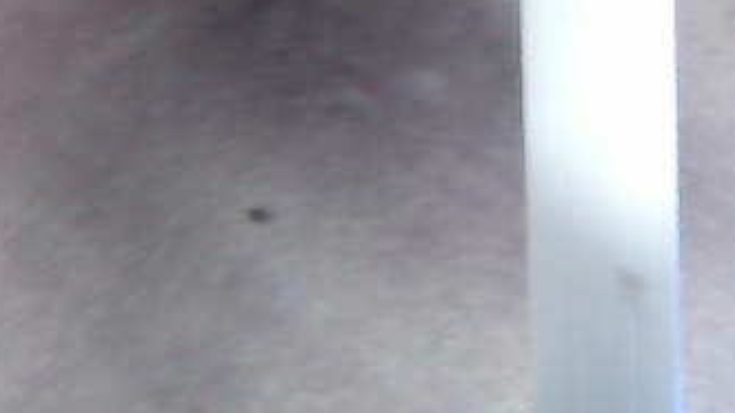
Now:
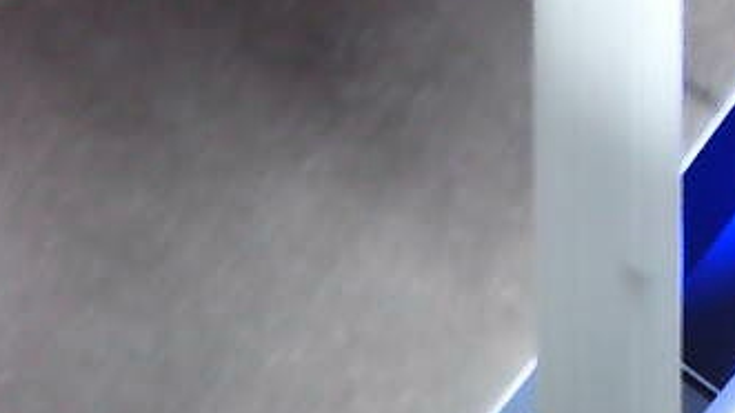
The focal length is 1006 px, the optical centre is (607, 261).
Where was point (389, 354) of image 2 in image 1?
out of view
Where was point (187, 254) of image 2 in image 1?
out of view
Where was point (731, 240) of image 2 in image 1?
out of view
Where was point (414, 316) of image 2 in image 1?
out of view
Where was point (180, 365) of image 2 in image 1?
out of view
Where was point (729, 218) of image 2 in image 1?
out of view
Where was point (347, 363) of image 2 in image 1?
out of view
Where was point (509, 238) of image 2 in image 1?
out of view
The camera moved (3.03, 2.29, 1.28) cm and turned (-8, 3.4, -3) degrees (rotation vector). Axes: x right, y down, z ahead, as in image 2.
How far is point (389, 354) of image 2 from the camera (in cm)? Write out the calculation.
Match in image 1: out of view, so can't triangulate
Depth ≈ 25.5 cm
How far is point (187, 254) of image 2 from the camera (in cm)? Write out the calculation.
Match in image 1: out of view, so can't triangulate
Depth ≈ 24.9 cm
